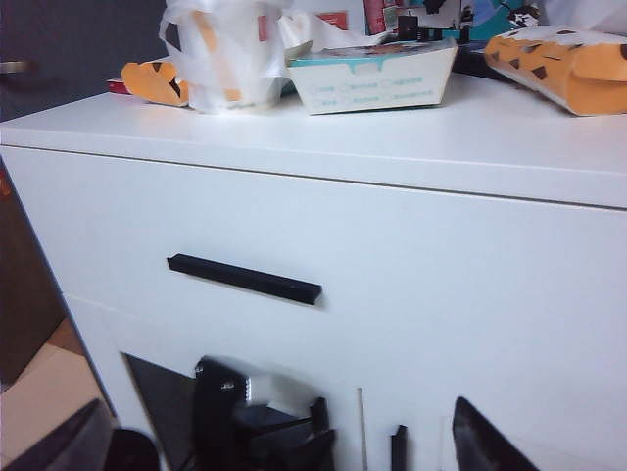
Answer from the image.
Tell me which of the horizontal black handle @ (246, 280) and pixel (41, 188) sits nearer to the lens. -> The horizontal black handle @ (246, 280) is nearer.
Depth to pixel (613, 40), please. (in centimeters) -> I'd estimate 28 centimetres.
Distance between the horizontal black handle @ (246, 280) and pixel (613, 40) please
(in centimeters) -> The distance is about 30 centimetres.
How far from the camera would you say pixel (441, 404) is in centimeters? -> The camera is 34 centimetres from pixel (441, 404).
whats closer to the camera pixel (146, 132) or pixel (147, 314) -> It's pixel (146, 132).
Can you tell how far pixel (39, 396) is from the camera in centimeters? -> Looks like 158 centimetres.
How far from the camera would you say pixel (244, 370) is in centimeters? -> Somewhere near 44 centimetres.
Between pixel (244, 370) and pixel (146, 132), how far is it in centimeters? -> Straight line: 24 centimetres.
